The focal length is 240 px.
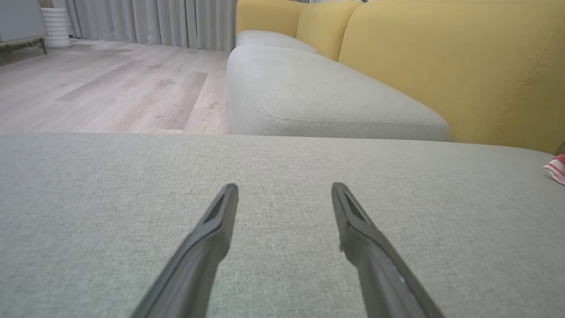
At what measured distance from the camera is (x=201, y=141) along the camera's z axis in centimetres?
29.5

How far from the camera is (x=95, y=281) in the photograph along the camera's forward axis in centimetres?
12.1

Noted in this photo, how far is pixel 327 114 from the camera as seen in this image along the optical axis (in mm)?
533

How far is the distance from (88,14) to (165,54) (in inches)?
47.80

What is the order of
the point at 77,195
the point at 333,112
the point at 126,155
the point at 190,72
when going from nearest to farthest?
the point at 77,195 < the point at 126,155 < the point at 333,112 < the point at 190,72

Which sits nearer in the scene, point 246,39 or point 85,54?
point 246,39

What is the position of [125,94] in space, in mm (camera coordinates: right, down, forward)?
(-926, -381, 1396)

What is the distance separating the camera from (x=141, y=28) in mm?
2917

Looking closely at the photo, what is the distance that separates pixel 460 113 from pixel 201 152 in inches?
28.50

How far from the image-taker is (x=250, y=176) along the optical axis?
223 mm

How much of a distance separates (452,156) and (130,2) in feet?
12.029

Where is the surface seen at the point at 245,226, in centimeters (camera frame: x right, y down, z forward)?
(-2.7, 4.9, 16.6)

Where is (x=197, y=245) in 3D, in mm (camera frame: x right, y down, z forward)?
(-26, 26, 70)

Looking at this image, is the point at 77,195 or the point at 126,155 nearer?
the point at 77,195

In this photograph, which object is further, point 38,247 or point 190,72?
point 190,72

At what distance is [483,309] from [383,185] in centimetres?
12.1

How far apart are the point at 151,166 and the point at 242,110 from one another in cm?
47.4

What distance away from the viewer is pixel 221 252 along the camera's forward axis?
7.9cm

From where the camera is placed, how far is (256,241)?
0.514 feet

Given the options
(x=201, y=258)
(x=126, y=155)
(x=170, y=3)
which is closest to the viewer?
(x=201, y=258)

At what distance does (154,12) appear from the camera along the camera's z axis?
9.422 ft

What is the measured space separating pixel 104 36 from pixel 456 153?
3.816 metres

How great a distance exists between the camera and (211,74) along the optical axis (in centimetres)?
203.4
